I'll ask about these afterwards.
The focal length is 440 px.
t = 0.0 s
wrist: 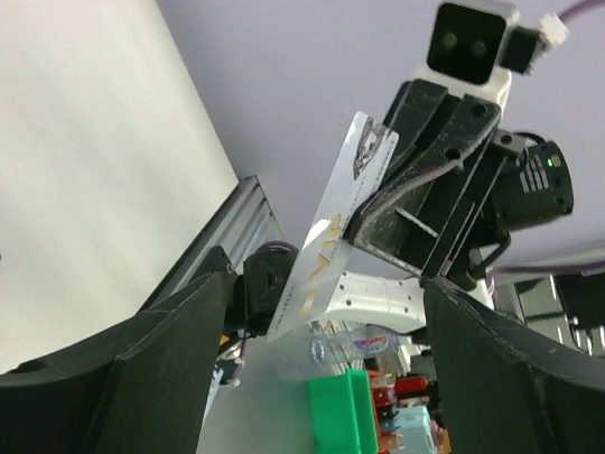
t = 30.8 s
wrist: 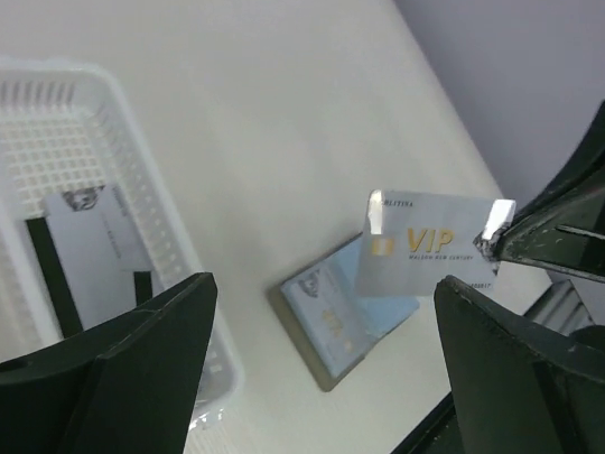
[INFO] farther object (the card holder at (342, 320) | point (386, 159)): point (386, 159)
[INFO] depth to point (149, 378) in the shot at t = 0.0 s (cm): 8.9
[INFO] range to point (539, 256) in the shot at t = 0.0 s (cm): 78.3
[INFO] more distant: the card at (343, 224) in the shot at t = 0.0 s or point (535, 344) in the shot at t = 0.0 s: card at (343, 224) in the shot at t = 0.0 s
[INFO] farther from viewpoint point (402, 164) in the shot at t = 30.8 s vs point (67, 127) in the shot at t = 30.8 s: point (402, 164) in the shot at t = 30.8 s
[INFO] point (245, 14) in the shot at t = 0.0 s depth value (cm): 64.7
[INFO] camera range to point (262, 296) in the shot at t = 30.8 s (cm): 38.3
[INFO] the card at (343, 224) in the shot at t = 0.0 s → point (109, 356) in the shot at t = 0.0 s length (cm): 10.4
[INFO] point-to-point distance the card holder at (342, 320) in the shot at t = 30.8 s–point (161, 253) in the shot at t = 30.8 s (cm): 17.5
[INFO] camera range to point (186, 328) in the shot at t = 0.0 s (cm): 11.0
